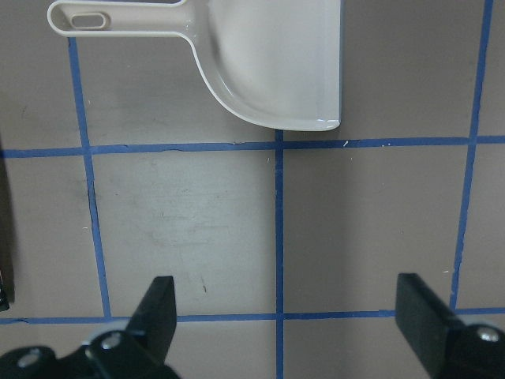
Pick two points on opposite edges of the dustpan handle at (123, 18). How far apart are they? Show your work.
Physical size ≈ 13.6 cm
Endpoints: (48, 18), (194, 18)
Size in the image = 194 − 48 = 146 px
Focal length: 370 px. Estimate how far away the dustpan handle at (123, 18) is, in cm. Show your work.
Depth = focal length × physical size ÷ size in the image = 370 × 13.6 ÷ 146 = 34.5 cm
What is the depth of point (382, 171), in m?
0.463
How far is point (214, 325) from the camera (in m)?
0.515
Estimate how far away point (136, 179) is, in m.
0.464
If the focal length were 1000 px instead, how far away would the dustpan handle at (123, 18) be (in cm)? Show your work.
Depth = focal length × physical size ÷ size in the image = 1000 × 13.6 ÷ 146 = 93.2 cm
